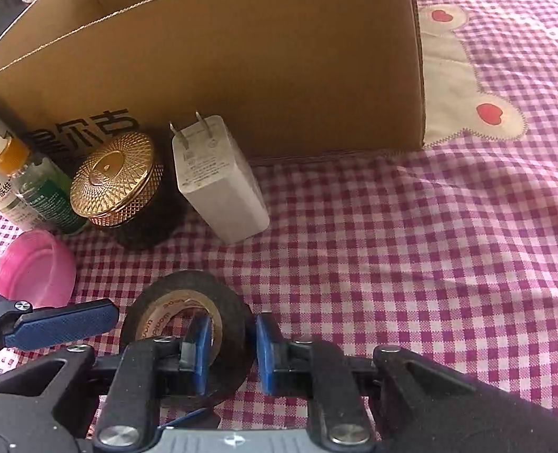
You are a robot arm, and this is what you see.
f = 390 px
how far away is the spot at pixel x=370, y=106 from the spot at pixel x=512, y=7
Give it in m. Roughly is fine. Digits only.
0.18

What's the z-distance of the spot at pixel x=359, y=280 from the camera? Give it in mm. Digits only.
160

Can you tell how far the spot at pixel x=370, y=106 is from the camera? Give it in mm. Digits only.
166

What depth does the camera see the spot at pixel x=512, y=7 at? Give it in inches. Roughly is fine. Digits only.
9

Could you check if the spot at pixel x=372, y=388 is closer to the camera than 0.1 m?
Yes

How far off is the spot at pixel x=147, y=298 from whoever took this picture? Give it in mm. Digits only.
151

